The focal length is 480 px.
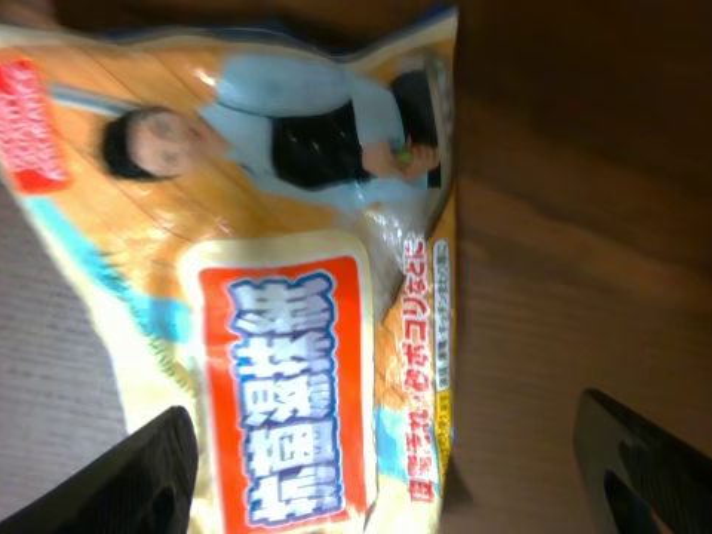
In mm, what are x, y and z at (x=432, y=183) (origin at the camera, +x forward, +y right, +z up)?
(139, 22, 24)

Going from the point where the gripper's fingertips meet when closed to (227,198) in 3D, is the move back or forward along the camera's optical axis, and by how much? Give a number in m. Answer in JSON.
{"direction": "forward", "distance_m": 0.035}

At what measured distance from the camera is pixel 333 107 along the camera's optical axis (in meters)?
0.13

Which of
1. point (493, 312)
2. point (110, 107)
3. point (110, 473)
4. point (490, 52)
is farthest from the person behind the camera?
point (493, 312)

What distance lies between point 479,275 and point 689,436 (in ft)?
0.43

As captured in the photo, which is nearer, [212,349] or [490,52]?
[212,349]

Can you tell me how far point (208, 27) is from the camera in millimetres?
145

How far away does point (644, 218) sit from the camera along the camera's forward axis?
0.18 meters

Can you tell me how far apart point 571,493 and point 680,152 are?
0.491 ft

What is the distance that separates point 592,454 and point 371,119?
0.10 metres

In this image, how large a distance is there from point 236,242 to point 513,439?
142 millimetres

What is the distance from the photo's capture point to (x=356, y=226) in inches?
5.31

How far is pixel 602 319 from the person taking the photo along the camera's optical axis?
18.8 cm

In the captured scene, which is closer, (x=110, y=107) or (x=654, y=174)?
(x=110, y=107)

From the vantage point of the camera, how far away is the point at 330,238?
13.3cm

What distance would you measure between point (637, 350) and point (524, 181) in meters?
0.09

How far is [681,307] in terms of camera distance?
7.50 inches

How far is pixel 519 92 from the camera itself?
0.16 m

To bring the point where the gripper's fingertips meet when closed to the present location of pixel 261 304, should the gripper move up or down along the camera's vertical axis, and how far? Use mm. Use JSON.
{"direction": "up", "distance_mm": 24}

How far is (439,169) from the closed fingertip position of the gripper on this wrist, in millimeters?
80

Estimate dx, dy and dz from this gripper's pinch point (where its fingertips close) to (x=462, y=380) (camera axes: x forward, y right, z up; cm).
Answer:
(9.2, 3.8, -1.0)

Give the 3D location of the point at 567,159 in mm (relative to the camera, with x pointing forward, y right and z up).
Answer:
(169, 76, 38)

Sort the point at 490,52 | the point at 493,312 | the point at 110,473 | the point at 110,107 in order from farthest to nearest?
the point at 493,312 → the point at 490,52 → the point at 110,107 → the point at 110,473

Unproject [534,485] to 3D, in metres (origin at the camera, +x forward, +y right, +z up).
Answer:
(0.206, 0.078, -0.095)

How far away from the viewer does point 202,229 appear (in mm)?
130

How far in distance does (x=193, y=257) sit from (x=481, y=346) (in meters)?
0.11
